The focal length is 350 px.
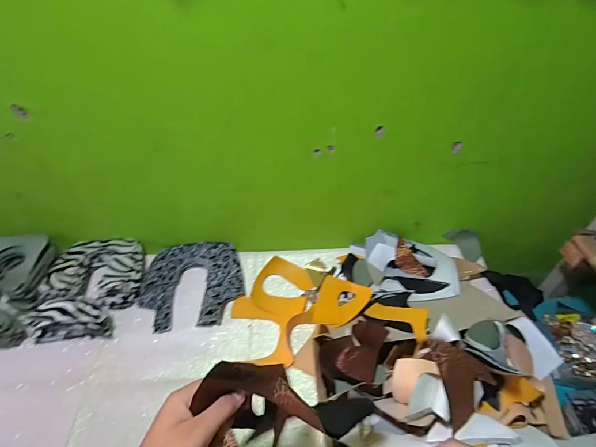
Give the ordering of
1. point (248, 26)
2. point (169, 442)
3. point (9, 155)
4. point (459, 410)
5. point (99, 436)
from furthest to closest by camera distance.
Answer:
point (9, 155) → point (99, 436) → point (248, 26) → point (459, 410) → point (169, 442)

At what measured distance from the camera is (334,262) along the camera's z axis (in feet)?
2.519

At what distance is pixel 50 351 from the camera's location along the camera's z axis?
66.4 centimetres

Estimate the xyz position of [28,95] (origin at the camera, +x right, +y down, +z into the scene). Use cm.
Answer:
(-41.2, -19.7, 57.8)

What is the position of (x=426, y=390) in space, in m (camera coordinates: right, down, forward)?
(0.172, 0.221, 0.445)

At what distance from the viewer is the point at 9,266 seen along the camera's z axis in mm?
753

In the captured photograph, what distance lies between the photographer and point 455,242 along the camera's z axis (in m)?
0.785

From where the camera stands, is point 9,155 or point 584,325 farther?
point 584,325

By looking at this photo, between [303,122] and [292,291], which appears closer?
[303,122]

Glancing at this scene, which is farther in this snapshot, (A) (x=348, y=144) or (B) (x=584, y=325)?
(B) (x=584, y=325)

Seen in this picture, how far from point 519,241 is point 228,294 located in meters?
0.715

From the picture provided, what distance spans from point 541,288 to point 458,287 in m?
0.363

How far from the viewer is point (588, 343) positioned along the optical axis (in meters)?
0.685

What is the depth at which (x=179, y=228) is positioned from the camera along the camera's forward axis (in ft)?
2.552

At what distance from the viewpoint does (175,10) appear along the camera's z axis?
1.569 feet

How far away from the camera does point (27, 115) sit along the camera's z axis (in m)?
0.597

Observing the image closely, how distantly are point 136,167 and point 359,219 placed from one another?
44.9cm

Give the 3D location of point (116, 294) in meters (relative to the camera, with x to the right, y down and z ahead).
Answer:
(-0.343, 0.135, 0.702)

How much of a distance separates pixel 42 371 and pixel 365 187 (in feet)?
2.175

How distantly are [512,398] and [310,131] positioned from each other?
517mm

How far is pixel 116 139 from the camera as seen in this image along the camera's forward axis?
2.115 feet

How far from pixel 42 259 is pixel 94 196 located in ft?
0.539

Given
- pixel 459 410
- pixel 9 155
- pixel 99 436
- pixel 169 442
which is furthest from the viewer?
pixel 9 155
